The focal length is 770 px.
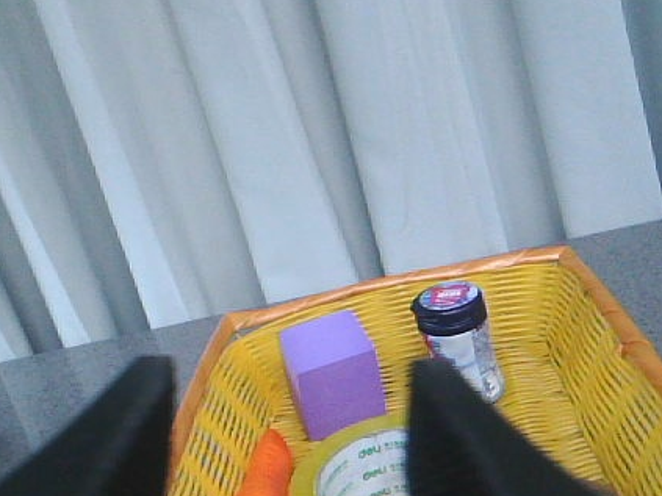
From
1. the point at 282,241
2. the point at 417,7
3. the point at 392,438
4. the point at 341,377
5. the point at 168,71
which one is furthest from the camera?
the point at 282,241

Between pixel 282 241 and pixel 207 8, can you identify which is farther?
pixel 282 241

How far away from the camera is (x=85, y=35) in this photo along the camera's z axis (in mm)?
686

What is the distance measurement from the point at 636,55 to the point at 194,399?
492 mm

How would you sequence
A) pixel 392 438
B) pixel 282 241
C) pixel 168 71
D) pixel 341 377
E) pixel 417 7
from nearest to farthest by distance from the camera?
1. pixel 392 438
2. pixel 341 377
3. pixel 417 7
4. pixel 168 71
5. pixel 282 241

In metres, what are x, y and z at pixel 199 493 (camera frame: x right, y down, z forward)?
(-0.077, 0.143, 0.452)

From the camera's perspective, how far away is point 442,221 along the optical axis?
770 millimetres

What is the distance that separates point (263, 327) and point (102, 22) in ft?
1.039

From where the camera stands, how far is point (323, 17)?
2.213 feet

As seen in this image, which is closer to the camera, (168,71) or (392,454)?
(392,454)

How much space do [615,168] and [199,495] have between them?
1.637 feet

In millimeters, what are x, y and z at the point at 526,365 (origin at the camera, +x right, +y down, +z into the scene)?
(139, 84, 564)

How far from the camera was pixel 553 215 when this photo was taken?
0.782 m

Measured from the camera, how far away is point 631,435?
0.433 meters

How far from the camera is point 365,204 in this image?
78.8 centimetres

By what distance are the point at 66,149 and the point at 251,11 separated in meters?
0.244

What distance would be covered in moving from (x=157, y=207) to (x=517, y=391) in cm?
40.1

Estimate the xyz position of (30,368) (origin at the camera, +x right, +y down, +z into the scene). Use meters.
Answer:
(-0.316, 0.127, 0.804)

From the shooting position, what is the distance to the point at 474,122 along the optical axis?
725 millimetres

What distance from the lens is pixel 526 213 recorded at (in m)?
0.783

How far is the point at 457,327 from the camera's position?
50.9cm

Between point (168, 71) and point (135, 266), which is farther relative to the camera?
point (135, 266)

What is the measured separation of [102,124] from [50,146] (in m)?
0.074
